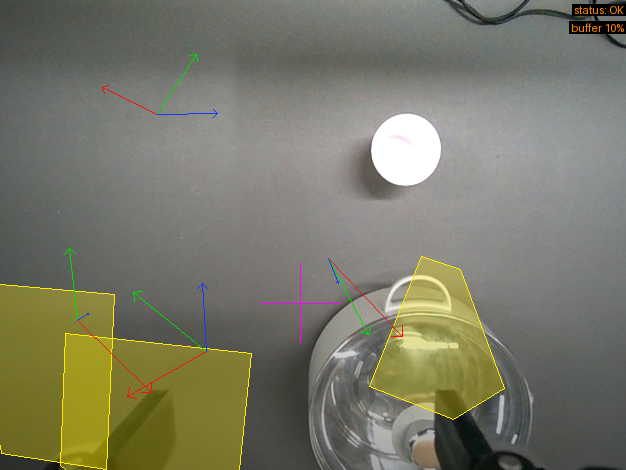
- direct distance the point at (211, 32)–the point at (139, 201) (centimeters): 23.1
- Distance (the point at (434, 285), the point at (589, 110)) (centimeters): 30.0
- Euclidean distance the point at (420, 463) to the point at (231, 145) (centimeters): 42.0
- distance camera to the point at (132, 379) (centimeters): 60.4
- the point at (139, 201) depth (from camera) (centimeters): 58.2
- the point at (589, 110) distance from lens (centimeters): 56.0
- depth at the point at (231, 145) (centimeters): 57.3
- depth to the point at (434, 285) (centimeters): 58.6
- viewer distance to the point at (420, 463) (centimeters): 39.7
